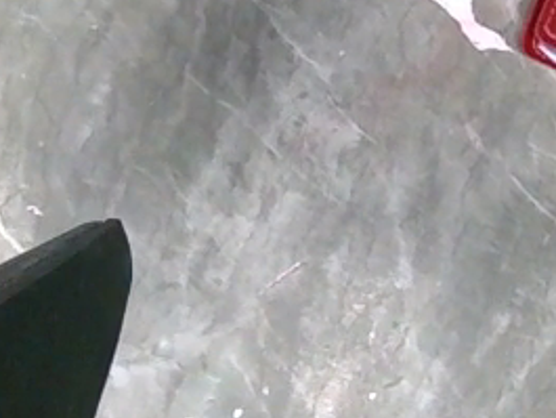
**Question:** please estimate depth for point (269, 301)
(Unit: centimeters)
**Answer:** Close to 30.0 centimeters.

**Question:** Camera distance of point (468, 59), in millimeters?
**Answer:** About 301 millimeters from the camera.

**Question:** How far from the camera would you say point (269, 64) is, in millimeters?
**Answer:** About 292 millimeters.

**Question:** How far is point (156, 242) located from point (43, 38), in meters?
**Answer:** The distance is about 0.070 meters.

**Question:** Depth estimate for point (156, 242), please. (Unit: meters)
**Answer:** It's about 0.294 meters away.

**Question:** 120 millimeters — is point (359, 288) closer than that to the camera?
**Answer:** no

